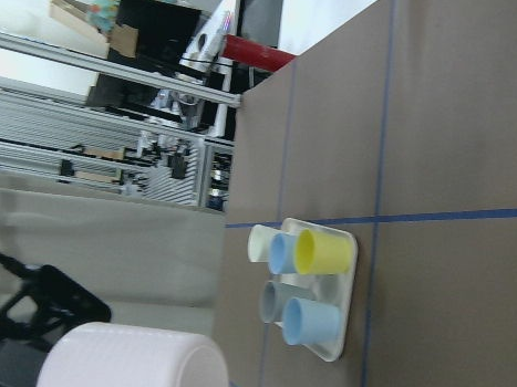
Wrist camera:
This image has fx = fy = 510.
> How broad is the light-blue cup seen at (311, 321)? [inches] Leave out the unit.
2.6
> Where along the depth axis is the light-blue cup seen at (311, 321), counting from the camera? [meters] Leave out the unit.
0.811
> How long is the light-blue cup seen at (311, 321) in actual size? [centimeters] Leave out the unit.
9.6
